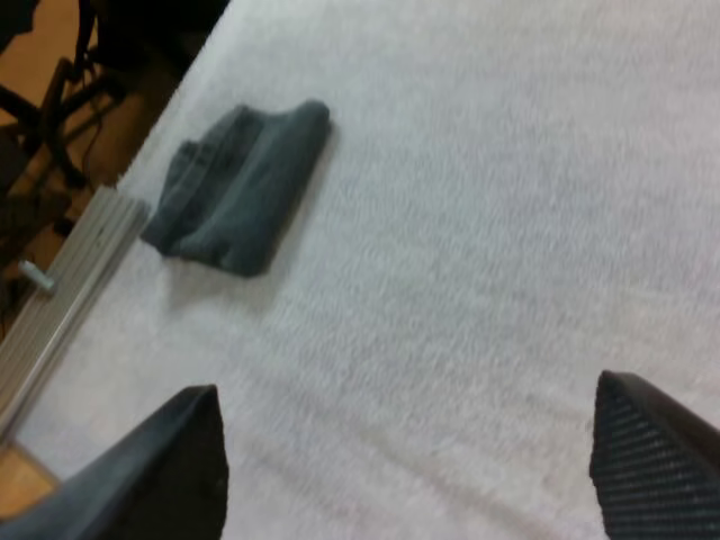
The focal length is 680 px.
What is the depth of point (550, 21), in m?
0.530
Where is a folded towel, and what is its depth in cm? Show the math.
Position in the image: (243, 186)
Edge pixels: (198, 261), (266, 113)
Size in the image = √((266 − 198)² + (261 − 113)²) = 163 px
Actual size ≈ 15.5 cm
Depth = focal length × actual size / size in the image = 680 × 15.5 / 163 = 64.7 cm
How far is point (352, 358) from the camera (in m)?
0.489
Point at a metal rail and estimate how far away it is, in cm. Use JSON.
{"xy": [68, 287], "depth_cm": 68.1}
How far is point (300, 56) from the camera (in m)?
0.672
